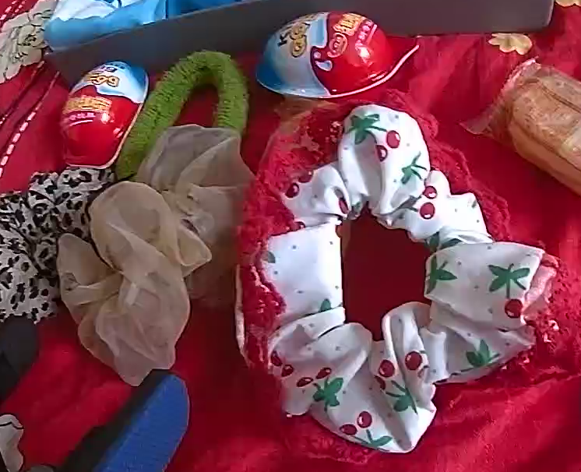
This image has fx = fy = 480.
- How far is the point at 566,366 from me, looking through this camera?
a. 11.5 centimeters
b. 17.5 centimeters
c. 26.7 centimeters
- a
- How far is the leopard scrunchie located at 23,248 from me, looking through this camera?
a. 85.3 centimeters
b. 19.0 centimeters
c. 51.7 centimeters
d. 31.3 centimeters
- b
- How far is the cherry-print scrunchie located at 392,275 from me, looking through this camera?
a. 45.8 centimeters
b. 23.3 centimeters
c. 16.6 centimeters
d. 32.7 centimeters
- c
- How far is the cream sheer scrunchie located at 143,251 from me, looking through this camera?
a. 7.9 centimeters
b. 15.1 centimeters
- b
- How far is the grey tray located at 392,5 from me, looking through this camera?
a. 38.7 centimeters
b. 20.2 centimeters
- b
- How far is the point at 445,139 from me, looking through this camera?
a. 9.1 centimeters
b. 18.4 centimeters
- b
